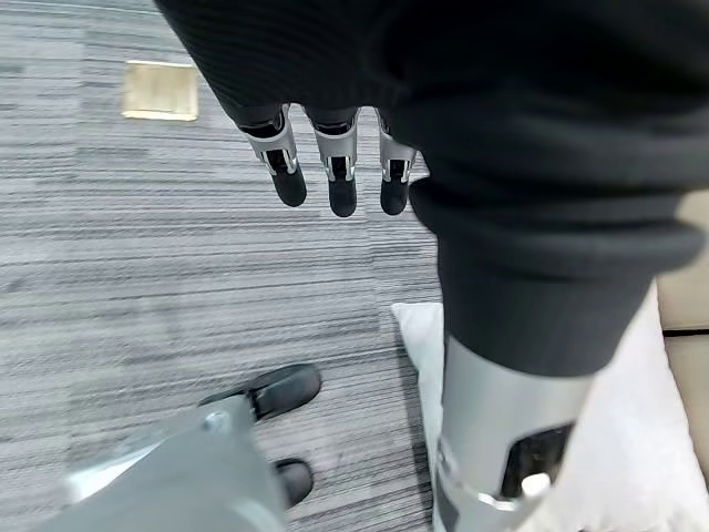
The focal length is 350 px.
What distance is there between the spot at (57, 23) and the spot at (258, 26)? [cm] 83 cm
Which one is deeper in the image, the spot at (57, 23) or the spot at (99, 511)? The spot at (57, 23)
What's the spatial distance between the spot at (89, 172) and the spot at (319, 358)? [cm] 48 cm
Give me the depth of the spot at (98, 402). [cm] 51 cm
